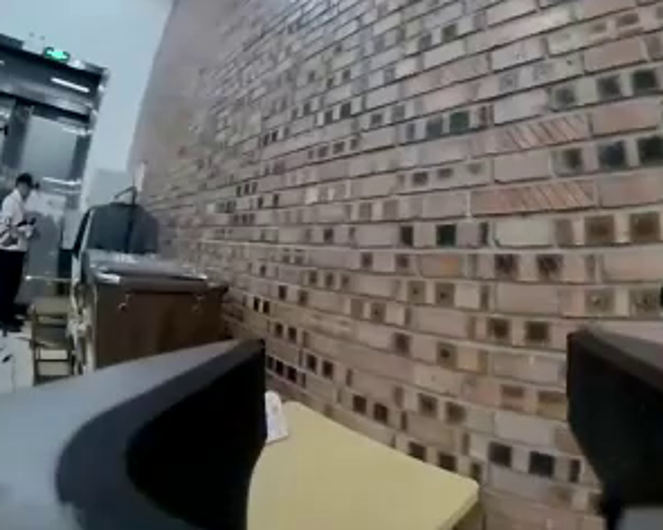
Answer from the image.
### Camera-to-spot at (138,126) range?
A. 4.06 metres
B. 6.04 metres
A

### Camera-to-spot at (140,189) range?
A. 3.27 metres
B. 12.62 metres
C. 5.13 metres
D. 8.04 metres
A

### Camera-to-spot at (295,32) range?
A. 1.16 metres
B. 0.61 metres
A

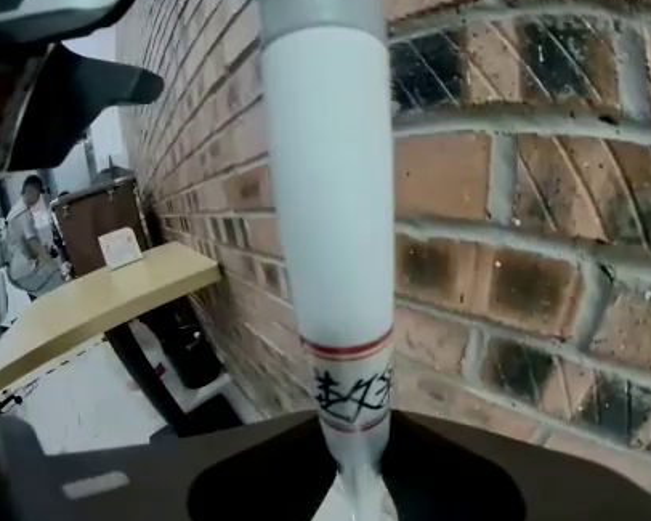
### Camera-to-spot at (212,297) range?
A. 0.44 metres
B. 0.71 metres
B

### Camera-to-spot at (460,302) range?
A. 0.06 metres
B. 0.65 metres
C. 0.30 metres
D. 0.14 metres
D

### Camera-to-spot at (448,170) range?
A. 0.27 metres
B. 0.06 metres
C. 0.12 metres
C

